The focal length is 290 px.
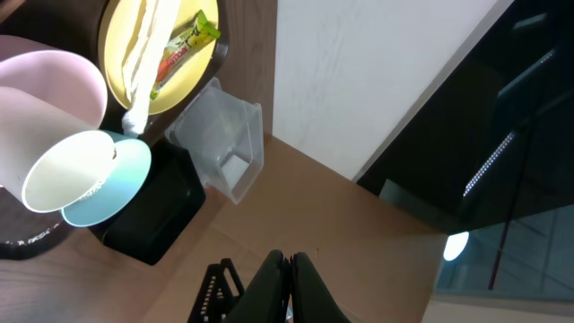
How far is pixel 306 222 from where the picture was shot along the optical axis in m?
1.040

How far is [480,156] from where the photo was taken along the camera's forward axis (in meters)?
0.697

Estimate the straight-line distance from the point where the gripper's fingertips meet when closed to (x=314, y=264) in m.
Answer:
0.948

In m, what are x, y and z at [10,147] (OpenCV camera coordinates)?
(-0.187, -0.010, 0.193)

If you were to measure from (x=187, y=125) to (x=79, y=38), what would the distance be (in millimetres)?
233

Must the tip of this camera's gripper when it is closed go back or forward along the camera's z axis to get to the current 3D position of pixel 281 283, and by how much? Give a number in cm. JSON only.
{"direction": "back", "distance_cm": 2.0}

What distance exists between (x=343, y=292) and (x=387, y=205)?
0.350m

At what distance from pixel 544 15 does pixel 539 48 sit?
0.055 m

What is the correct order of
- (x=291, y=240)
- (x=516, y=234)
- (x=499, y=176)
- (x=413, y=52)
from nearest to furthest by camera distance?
(x=413, y=52) < (x=499, y=176) < (x=291, y=240) < (x=516, y=234)

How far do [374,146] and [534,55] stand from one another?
0.442 m

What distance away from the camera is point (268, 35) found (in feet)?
2.130

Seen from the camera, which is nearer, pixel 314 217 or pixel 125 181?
pixel 125 181

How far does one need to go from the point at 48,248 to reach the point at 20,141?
0.791ft

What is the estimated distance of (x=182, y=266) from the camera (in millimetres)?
943

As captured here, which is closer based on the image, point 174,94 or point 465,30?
point 174,94

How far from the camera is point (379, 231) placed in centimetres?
104.3

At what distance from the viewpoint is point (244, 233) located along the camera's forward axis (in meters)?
1.006

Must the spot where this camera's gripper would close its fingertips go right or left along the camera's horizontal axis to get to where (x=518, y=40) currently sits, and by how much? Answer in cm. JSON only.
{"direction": "right", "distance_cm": 35.7}

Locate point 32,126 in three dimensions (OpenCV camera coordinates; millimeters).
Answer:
(-179, -25, 201)

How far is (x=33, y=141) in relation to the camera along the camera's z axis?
0.195 meters

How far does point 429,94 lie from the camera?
0.599 meters

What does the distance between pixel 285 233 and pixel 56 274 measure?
69.0 cm

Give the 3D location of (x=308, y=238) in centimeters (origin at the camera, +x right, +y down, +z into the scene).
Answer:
(6.9, 26.6, 101.8)

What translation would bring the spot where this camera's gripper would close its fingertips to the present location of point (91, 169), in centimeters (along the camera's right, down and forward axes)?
(-16.9, -2.7, 15.4)

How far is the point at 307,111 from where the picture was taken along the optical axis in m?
0.886

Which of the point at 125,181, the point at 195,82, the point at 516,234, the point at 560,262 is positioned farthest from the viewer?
the point at 516,234
